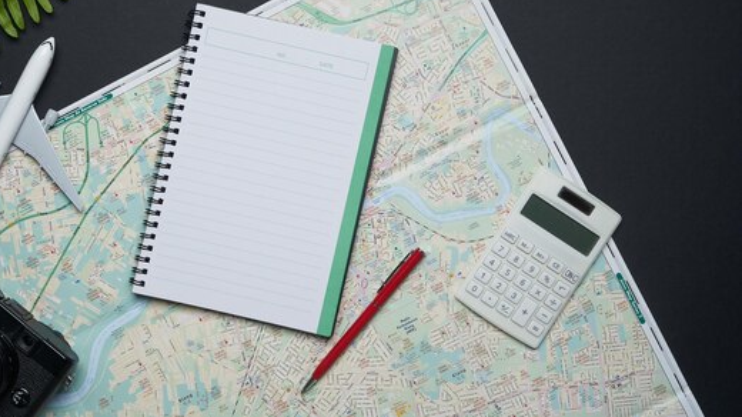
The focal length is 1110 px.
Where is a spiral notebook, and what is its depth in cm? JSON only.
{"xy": [263, 169], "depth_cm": 79.2}
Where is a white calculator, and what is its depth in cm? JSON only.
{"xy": [538, 257], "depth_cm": 78.9}
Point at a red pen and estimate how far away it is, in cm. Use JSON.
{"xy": [366, 314], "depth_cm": 78.4}
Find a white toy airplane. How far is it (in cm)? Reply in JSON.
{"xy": [3, 134], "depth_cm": 78.5}
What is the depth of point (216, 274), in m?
0.788
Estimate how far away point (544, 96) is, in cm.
80.8
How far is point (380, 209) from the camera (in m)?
0.797
